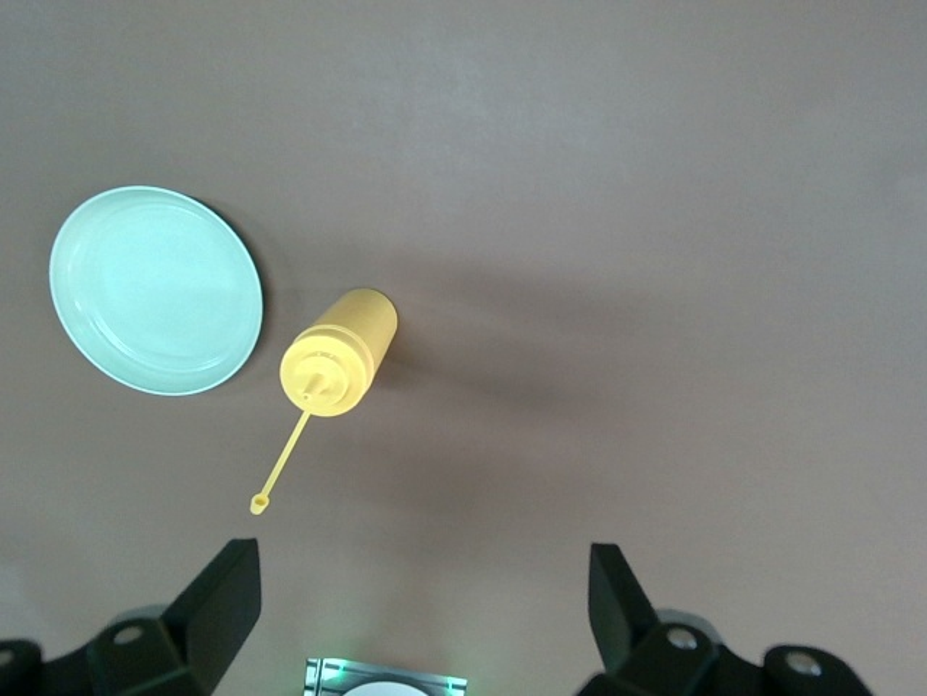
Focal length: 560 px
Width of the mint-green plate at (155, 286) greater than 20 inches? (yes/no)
no

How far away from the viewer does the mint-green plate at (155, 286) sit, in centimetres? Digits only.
54.1

